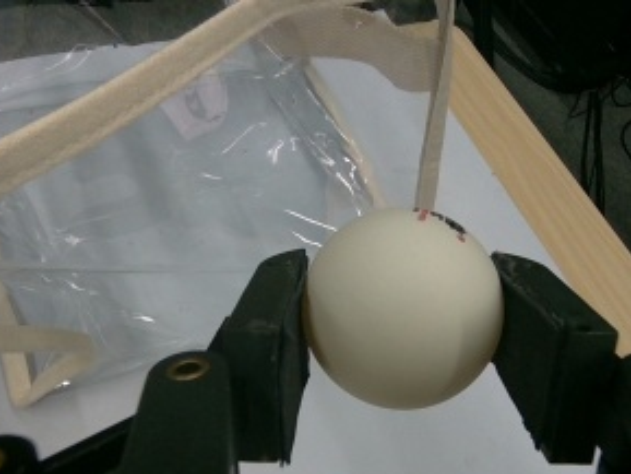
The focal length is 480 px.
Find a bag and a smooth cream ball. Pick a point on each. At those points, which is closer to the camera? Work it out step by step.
Bag: at (129, 156), depth ~ 32.5 cm
Smooth cream ball: at (402, 289), depth ~ 7.9 cm
Compare the depths: 7.9 < 32.5
Answer: smooth cream ball
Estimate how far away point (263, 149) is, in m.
0.352
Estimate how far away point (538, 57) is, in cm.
146.6
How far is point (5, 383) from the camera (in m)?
0.246
